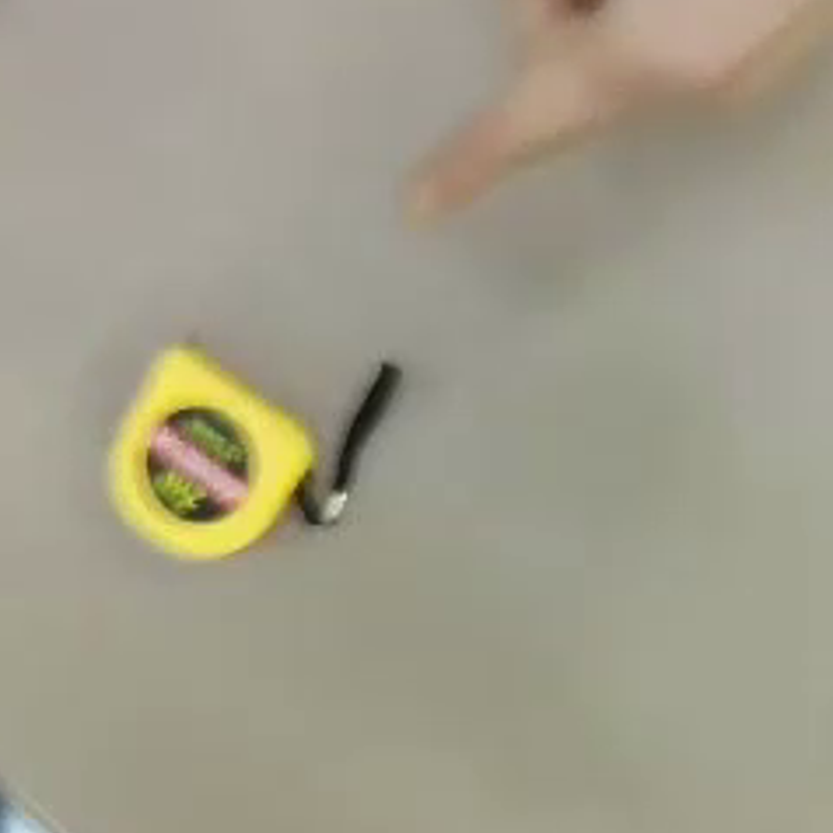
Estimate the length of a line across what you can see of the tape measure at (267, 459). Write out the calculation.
Physical size: about 8.1 cm
Edge pixels: (114, 446), (354, 467)
Apparent size = sqrt((354 - 114)^2 + (467 - 446)^2) = 241 px
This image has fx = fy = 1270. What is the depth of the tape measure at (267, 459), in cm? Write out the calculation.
Distance = focal length * physical size / apparent size = 1270 * 8.1 / 241 = 42.7 cm
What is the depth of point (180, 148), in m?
0.403
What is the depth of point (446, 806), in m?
0.447
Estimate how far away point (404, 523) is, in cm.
42.7
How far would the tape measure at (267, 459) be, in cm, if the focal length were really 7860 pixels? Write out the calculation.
Distance = focal length * physical size / apparent size = 7860 * 8.1 / 241 = 264.2 cm
